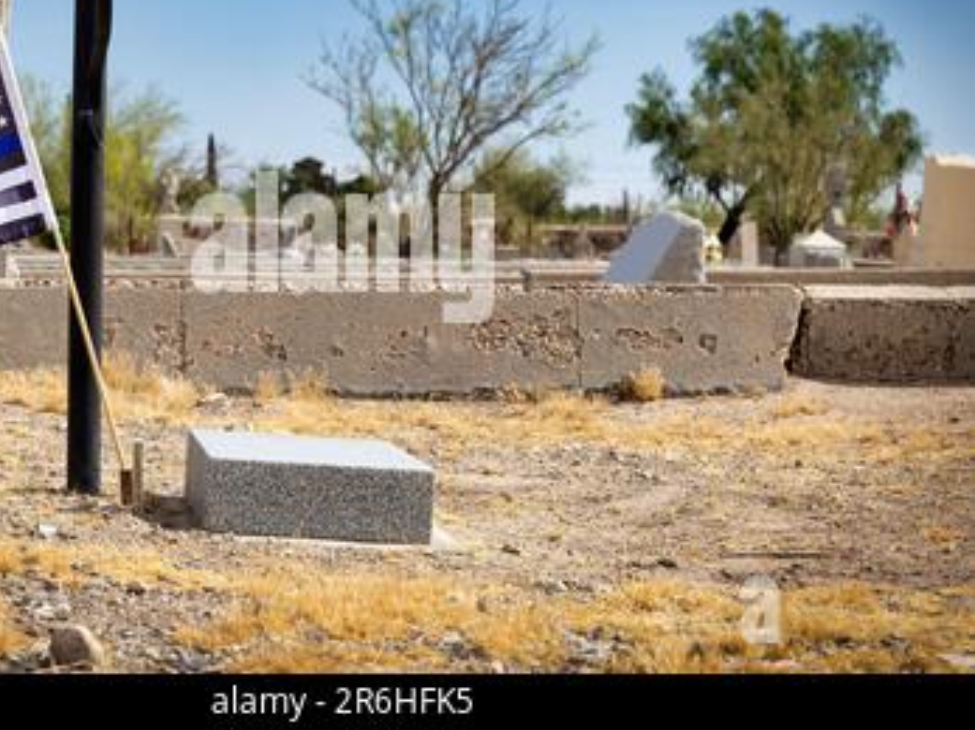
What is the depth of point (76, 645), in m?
5.91
